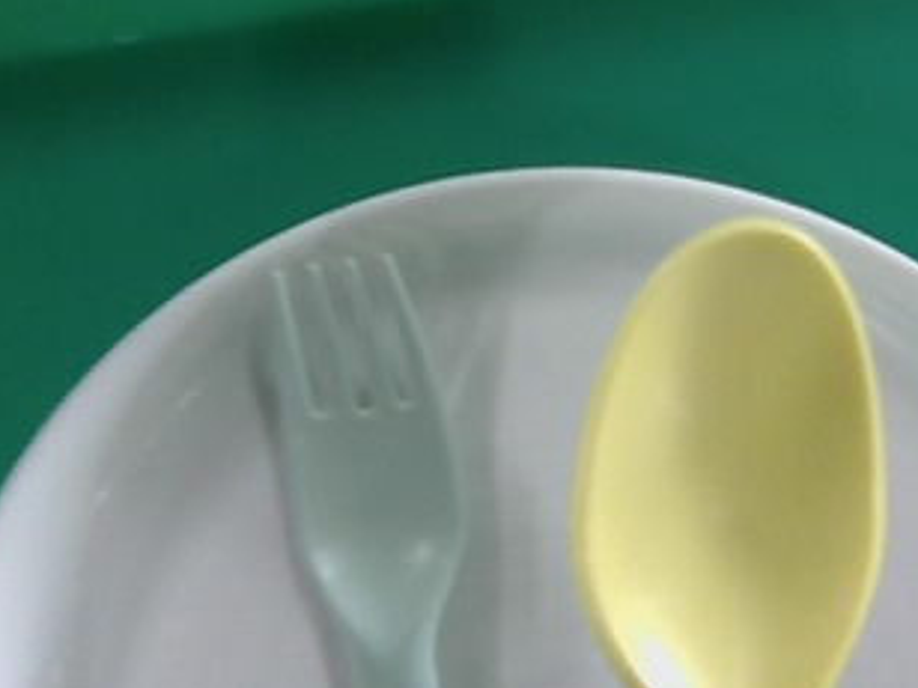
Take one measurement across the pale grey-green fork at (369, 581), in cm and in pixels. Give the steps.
Actual span ≈ 2.2 cm
Opposite edges: (315, 593), (461, 562)
Span in the image = √((461 - 315)² + (593 - 562)²) = 149 px
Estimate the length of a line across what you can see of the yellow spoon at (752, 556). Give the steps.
Actual span ≈ 3.5 cm
Opposite edges: (573, 556), (883, 556)
Span in the image = 883 - 573 = 310 px
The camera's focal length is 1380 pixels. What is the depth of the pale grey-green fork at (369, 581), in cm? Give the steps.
Distance = focal length × actual span / span in the image = 1380 × 2.2 / 149 = 20.4 cm
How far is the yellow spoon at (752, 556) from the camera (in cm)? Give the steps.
Distance = focal length × actual span / span in the image = 1380 × 3.5 / 310 = 15.6 cm
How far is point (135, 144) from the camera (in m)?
0.211
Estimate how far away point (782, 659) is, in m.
0.152
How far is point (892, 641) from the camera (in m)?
0.209
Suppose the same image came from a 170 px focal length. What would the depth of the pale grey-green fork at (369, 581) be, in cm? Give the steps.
Distance = focal length × actual span / span in the image = 170 × 2.2 / 149 = 2.5 cm
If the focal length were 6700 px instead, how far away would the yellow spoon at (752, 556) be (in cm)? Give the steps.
Distance = focal length × actual span / span in the image = 6700 × 3.5 / 310 = 75.6 cm
